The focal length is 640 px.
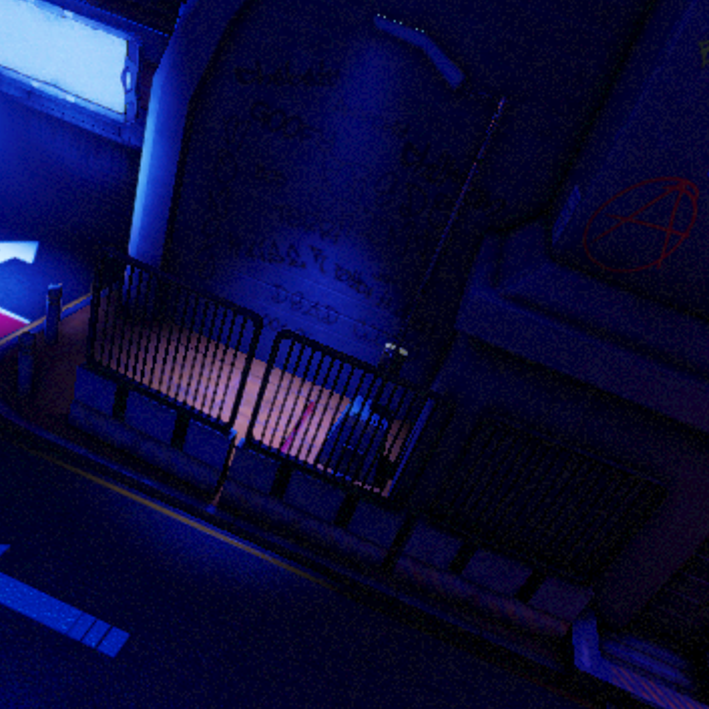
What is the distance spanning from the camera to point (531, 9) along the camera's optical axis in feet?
32.8

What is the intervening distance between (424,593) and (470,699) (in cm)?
154

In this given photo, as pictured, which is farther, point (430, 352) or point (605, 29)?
point (430, 352)

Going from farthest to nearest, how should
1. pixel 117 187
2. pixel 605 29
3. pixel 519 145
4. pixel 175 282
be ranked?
pixel 117 187
pixel 519 145
pixel 605 29
pixel 175 282

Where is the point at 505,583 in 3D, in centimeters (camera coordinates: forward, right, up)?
(864, 205, -317)

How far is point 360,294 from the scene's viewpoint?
12.0 metres

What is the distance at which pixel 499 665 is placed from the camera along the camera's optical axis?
27.4 ft

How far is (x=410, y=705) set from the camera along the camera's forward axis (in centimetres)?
732

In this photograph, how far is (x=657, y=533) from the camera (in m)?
8.71

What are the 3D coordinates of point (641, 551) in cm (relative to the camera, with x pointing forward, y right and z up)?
(886, 390, -274)

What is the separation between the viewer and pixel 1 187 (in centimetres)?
1570

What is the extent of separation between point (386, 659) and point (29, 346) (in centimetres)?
667

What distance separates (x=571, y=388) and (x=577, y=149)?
4034 mm

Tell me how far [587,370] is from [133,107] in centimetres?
1024

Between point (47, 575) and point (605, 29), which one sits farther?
point (605, 29)

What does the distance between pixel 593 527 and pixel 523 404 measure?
2094 mm

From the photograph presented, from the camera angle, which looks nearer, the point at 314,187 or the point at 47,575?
the point at 47,575

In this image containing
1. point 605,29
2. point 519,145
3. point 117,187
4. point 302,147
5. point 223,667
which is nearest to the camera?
point 223,667

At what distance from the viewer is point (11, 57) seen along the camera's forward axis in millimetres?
13437

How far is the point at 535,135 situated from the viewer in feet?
34.6

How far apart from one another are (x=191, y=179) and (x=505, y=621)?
9.09m

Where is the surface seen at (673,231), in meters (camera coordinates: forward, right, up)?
(7.81, 3.53, 1.29)

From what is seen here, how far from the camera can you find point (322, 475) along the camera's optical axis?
28.2 feet
